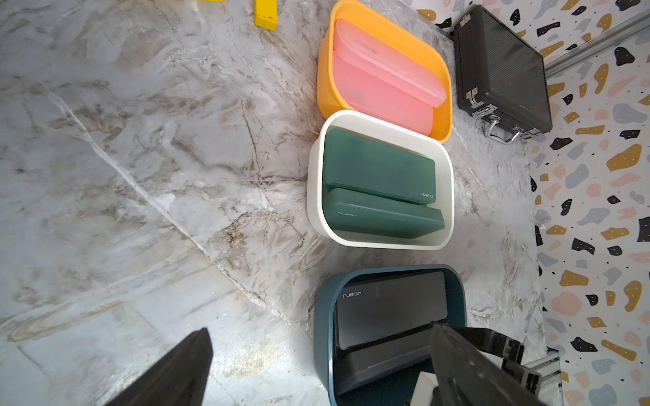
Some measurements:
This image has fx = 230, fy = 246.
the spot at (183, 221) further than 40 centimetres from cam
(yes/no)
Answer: No.
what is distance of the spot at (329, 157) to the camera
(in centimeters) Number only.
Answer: 28.6
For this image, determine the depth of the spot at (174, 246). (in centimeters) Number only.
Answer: 25.0
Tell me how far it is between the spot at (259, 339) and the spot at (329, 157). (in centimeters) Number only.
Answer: 22.6
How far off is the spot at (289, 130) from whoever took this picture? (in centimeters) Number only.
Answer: 32.6
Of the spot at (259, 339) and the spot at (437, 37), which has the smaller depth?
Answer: spot at (259, 339)
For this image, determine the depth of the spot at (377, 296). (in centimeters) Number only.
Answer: 29.7
